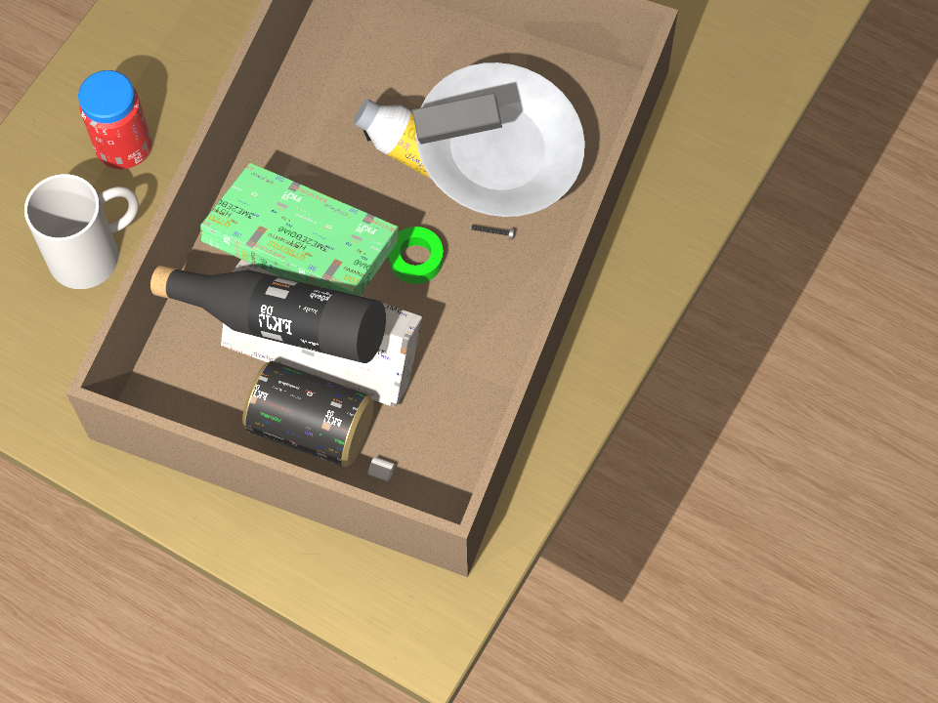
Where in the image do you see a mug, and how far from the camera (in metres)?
(66, 217), 2.015 metres

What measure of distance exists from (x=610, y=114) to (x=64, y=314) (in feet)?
1.984

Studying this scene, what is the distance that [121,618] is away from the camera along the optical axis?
278.9 centimetres

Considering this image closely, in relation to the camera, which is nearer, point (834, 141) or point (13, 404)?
point (13, 404)

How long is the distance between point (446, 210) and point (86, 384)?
16.69 inches

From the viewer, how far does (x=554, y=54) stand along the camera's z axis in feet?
6.951

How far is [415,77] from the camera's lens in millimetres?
2109

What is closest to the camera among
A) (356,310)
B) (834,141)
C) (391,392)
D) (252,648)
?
(356,310)

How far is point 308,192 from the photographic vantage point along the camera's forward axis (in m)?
1.953

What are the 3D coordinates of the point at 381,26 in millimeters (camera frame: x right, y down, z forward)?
(-94, -351, 2134)

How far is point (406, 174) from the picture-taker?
206.2 cm

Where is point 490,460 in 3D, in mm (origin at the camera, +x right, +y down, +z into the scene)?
(20, 100, 1812)

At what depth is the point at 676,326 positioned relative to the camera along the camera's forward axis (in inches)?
79.26

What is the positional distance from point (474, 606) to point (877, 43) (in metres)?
1.606

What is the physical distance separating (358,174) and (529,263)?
0.205m

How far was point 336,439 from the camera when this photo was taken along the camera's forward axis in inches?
73.89

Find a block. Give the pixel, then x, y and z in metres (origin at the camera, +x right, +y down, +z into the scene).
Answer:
(456, 118), at (-0.012, -0.230, 1.948)

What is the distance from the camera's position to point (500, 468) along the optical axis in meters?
1.853

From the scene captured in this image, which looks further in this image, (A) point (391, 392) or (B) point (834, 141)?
(B) point (834, 141)
